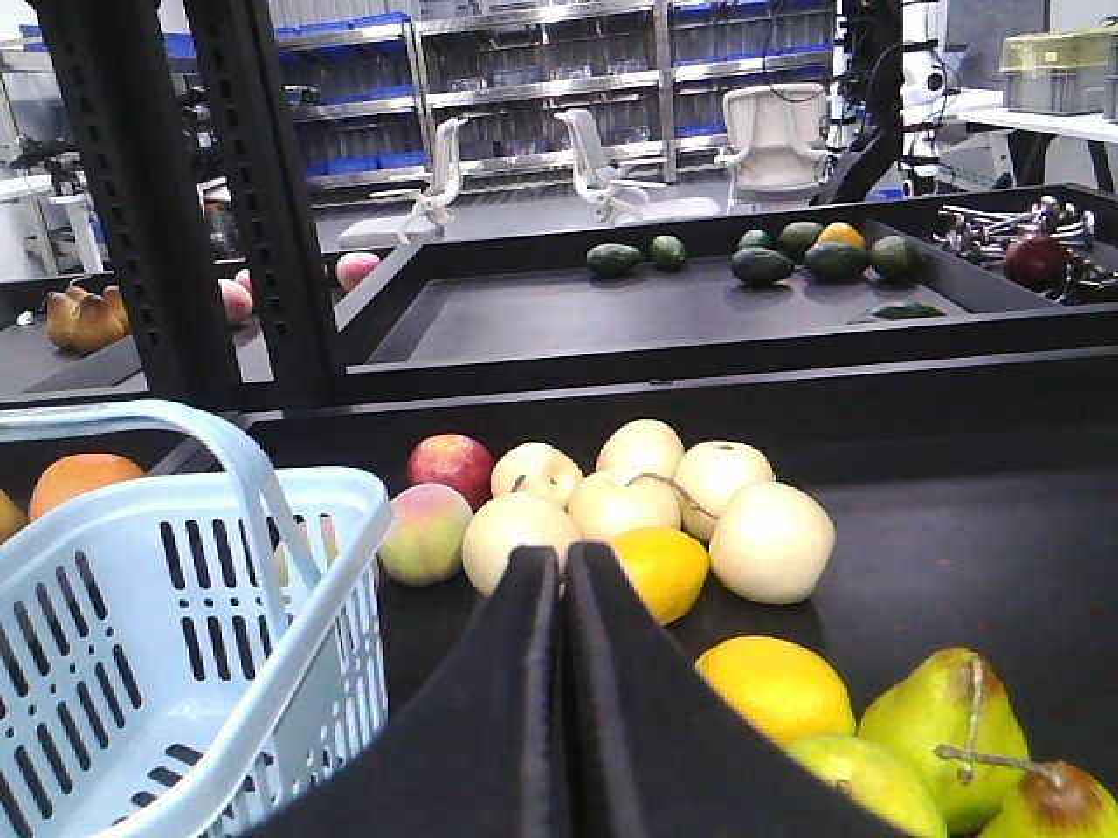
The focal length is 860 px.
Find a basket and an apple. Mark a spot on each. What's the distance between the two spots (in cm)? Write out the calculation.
Basket: pixel (193, 671), depth ~ 54.5 cm
Apple: pixel (517, 519), depth ~ 59.5 cm
Gap in the image plane ~ 21.8 cm
Depth gap = 59.5 - 54.5 = 5.0 cm
Straight-line distance = sqrt(gap in the image plane**2 + depth gap**2) = sqrt(21.8**2 + 5.0**2) = 22.4 cm
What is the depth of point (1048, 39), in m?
2.48
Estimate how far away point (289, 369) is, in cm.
85.7
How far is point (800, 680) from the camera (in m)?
0.44
